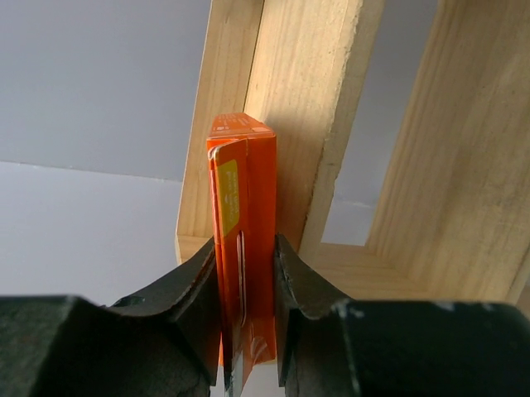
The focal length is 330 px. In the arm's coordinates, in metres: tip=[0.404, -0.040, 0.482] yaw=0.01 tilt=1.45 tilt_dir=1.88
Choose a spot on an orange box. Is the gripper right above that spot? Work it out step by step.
Orange box: pixel (240, 144)
Going straight down, the gripper lands: right of the image
Gap right in the image ~ 0.048 m (measured parallel to the ground, though from here the point appears left of the landing spot)
Gap up in the image ~ 0.019 m
Image right, in the arm's axes = (cos(yaw), sin(yaw)) = (cos(0.01), sin(0.01)) = (1.000, 0.010)
Image up, in the arm's axes = (-sin(yaw), cos(yaw)) = (-0.010, 1.000)
Move = gap right * image right + gap up * image up = 0.048 * (1.000, 0.010) + 0.019 * (-0.010, 1.000) = (0.048, 0.019) m
Target = tip + move = (0.404, -0.040) + (0.048, 0.019) = (0.452, -0.021) m
Distance to move = sqrt(0.048**2 + 0.019**2) = 0.052 m
Lined up (within 0.02 m)? 0.052 >= 0.02, so no
